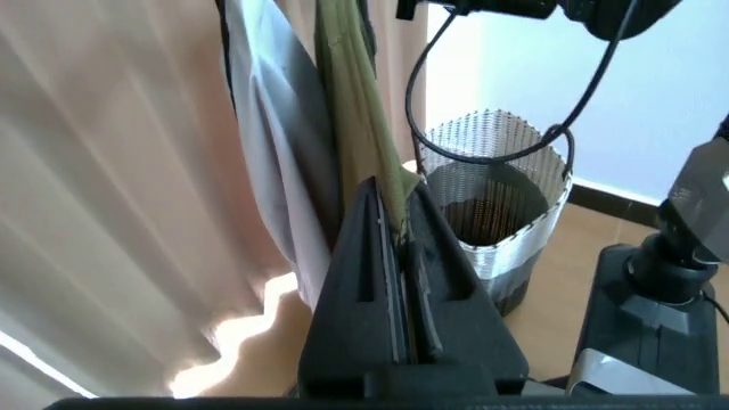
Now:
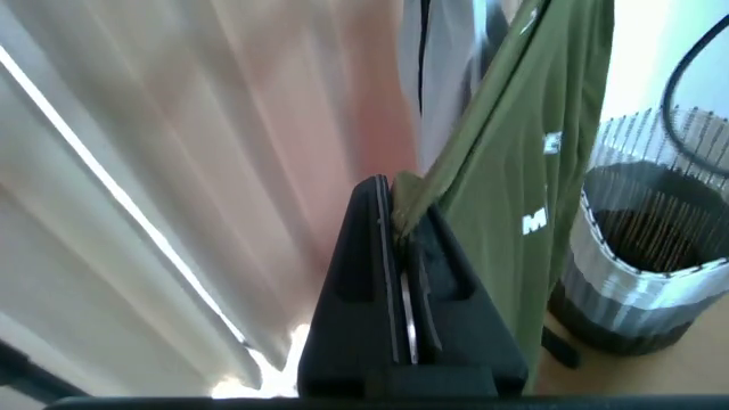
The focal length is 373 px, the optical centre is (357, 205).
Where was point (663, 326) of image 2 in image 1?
[506, 289]
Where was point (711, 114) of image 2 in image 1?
[509, 114]
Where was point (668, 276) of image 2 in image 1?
[495, 246]
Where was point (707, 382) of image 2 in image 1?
[547, 326]
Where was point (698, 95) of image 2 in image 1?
[503, 99]
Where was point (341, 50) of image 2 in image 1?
[177, 85]
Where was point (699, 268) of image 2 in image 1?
[515, 235]
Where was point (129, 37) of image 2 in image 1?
out of view
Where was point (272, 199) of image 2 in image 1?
[125, 247]
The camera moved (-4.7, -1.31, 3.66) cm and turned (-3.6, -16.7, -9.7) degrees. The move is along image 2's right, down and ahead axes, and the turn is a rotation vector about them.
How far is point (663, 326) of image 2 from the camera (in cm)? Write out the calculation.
Same point in image 1: (506, 289)
Lens distortion: too large to triangulate
Depth ≈ 74.8 cm
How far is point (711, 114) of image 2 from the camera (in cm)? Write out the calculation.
Same point in image 1: (509, 114)
Lens distortion: too large to triangulate
Depth ≈ 81.5 cm
